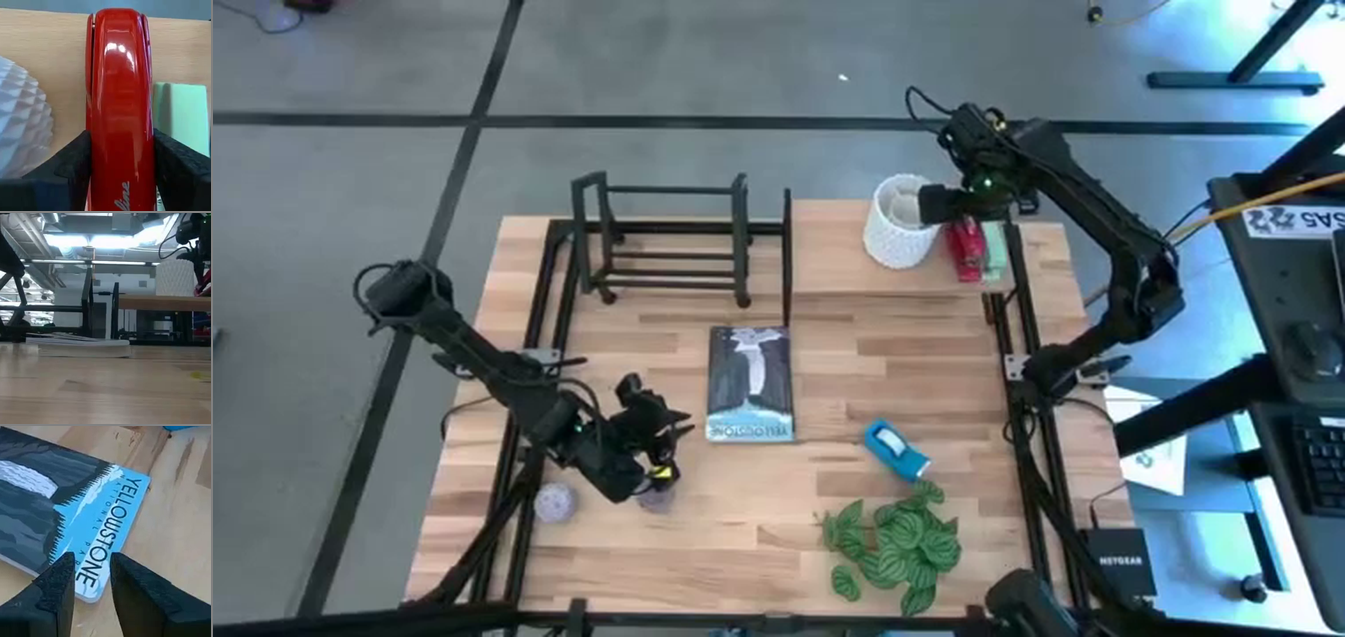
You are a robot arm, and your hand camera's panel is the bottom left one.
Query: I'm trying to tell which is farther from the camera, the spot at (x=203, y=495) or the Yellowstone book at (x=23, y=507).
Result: The spot at (x=203, y=495)
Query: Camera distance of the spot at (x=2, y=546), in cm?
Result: ~20.2cm
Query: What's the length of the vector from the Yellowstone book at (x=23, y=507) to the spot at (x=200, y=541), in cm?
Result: ~18.4cm
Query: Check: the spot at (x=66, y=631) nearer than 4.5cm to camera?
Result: Nope
